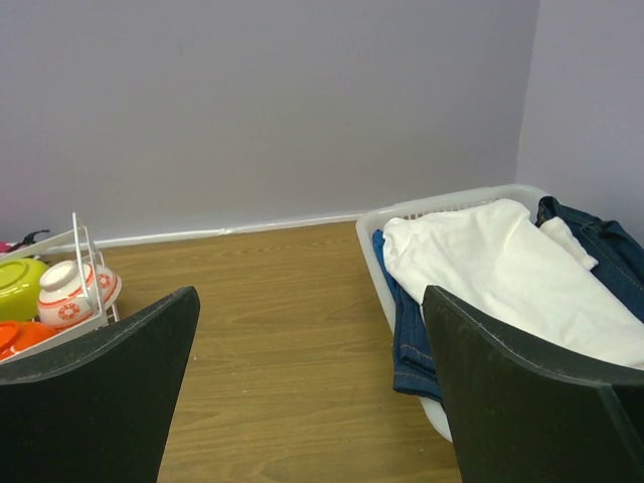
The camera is 398 millimetres above the tabletop.
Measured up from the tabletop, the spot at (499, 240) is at 99 millimetres.
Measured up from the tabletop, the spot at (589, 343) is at 97 millimetres.
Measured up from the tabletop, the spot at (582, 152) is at 151 millimetres.
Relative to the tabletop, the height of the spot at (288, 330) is 0 millimetres.
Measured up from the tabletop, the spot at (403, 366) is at 122 millimetres.
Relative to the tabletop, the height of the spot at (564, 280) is 102 millimetres.
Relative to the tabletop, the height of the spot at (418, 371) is 117 millimetres.
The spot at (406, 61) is 258 millimetres above the tabletop.
